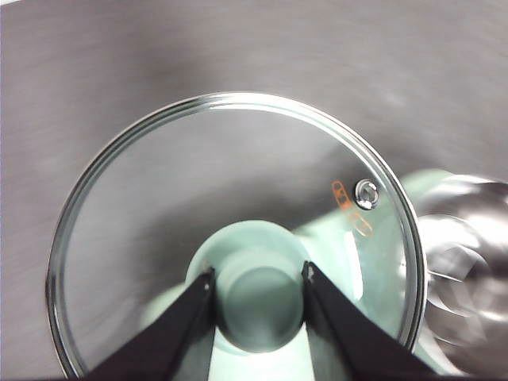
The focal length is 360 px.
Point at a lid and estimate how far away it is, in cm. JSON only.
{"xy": [214, 162], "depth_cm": 39.7}
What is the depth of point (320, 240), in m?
0.17
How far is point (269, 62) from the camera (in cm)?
44.4
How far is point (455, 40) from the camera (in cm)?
48.7
